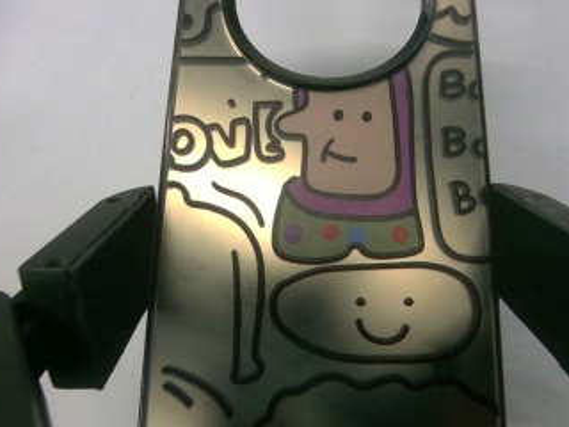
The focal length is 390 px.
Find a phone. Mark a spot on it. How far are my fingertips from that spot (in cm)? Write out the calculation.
Where the fingertips would meet: at (323, 235), depth ~ 11.2 cm
Phone: at (322, 312), depth ~ 7.6 cm
Ahead = object depth - fingertip depth = 7.6 - 11.2 = -3.6 cm
Right of the fingertips ~ -0.3 cm
Down from the fingertips ~ 1.3 cm
Distance = sqrt(ahead**2 + right**2 + down**2) = sqrt((-3.6)**2 + (-0.3)**2 + 1.3**2) = 3.8 cm
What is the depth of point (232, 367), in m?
0.076
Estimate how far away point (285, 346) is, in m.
0.076
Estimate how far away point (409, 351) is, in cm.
7.4
